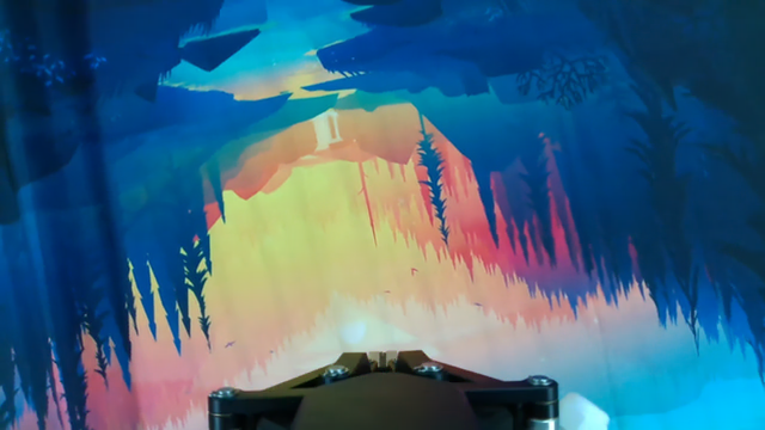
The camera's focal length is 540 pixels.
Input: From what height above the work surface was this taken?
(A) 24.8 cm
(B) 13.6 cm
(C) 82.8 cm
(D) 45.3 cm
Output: (D) 45.3 cm
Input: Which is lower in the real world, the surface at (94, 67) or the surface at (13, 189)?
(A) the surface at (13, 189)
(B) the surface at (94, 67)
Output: (B) the surface at (94, 67)
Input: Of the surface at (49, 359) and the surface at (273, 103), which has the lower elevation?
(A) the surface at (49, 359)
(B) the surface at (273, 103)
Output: (B) the surface at (273, 103)
